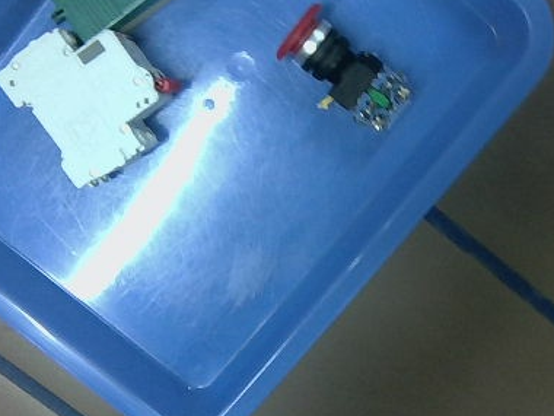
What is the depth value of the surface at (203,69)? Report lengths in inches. 15.3 inches
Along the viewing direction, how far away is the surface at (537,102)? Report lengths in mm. 380 millimeters
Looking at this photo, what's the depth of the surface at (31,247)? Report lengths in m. 0.415 meters
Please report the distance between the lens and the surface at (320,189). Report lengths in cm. 40.0 centimeters
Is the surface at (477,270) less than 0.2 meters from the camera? no
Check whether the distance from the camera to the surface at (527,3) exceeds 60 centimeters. no
